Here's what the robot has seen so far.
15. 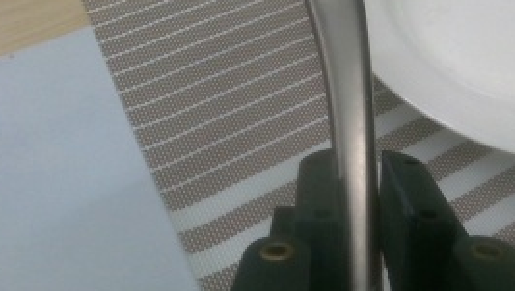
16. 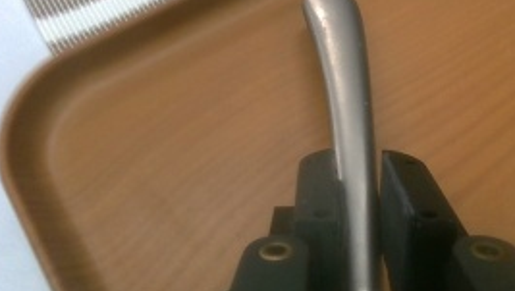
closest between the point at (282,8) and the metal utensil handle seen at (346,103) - The metal utensil handle seen at (346,103).
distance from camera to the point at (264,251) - 2.8 inches.
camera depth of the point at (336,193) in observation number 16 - 3.3 inches.
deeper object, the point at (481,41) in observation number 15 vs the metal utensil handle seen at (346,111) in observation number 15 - The point at (481,41) in observation number 15.
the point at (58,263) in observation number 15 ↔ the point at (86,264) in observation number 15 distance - 0.5 inches.
